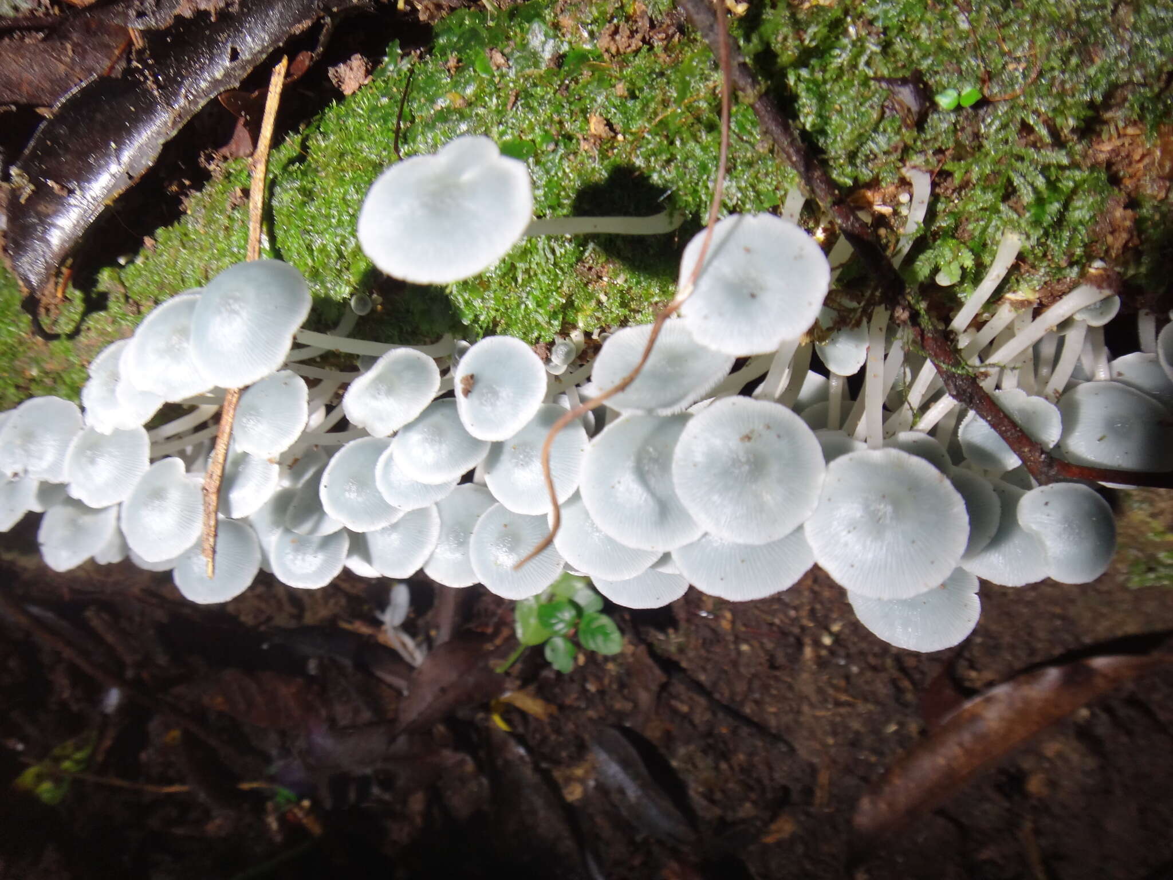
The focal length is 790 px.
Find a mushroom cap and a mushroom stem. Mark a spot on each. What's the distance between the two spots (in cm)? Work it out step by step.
Mushroom cap: at (447, 212), depth ≈ 8.2 cm
Mushroom stem: at (606, 226), depth ≈ 10.1 cm
Offset in the image plane ≈ 1.8 cm
Depth offset = 10.1 - 8.2 = 1.9 cm
Total distance = √(offset in the image plane² + depth offset²) = √(1.8² + 1.9²) = 2.6 cm
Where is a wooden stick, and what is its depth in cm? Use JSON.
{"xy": [250, 254], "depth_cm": 11.3}
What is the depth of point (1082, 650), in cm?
15.4
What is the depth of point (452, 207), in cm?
8.2
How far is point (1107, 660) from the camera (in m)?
0.151
